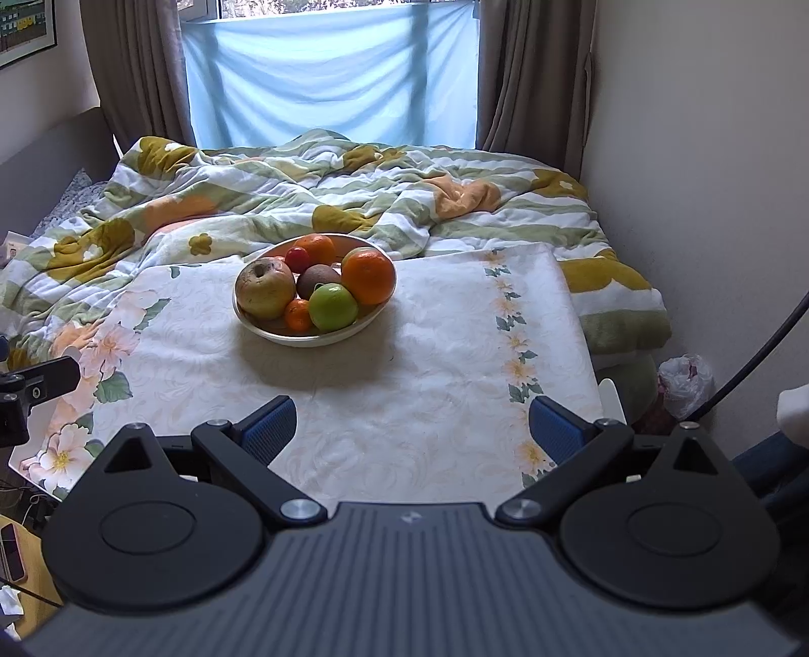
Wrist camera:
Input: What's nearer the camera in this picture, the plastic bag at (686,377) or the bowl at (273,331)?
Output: the bowl
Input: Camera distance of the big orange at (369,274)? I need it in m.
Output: 0.387 metres
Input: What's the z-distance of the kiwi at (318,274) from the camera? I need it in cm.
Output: 42.1 centimetres
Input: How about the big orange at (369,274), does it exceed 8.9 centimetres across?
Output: no
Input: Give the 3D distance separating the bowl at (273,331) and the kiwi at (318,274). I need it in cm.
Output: 8.3 centimetres
